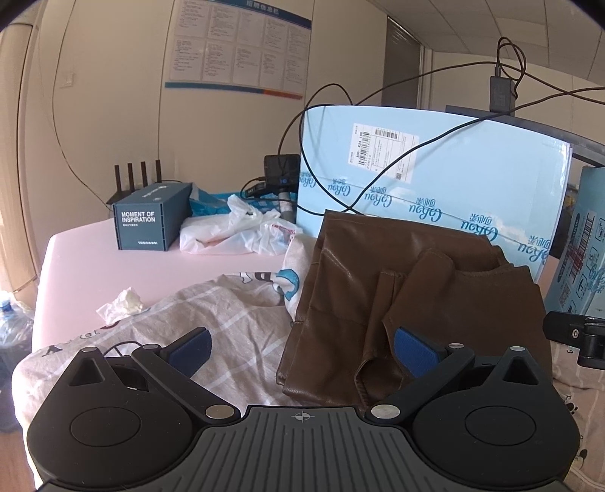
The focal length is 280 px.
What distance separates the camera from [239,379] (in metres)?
0.23

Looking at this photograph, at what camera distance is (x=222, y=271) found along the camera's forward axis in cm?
43.2

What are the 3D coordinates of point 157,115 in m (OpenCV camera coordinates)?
(-0.900, -0.885, 1.402)

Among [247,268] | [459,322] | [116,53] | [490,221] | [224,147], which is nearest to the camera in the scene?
[459,322]

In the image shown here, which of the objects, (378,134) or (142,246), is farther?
(142,246)

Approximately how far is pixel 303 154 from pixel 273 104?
1693 mm

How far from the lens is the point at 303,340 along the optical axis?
8.79 inches

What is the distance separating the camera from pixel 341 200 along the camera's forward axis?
0.49 meters

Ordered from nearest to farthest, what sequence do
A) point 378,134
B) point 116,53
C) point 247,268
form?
point 378,134, point 247,268, point 116,53

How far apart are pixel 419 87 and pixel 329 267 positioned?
13.916 ft

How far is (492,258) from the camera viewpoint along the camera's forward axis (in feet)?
0.88

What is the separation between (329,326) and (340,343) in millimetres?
17

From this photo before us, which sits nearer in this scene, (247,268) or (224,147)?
(247,268)

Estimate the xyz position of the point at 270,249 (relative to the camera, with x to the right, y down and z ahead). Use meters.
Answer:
(-0.059, -0.018, 0.501)

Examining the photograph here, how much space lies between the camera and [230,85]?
1623mm

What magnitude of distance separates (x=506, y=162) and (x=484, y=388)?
319 mm

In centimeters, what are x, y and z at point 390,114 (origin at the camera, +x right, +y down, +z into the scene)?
(13.1, -21.9, 37.2)

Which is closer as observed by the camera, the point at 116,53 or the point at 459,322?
the point at 459,322

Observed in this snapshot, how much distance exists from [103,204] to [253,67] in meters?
1.38

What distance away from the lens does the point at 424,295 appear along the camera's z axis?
0.726ft

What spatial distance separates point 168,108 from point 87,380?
6.036 ft

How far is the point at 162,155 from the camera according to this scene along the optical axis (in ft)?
5.01

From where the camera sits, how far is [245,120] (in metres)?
1.81
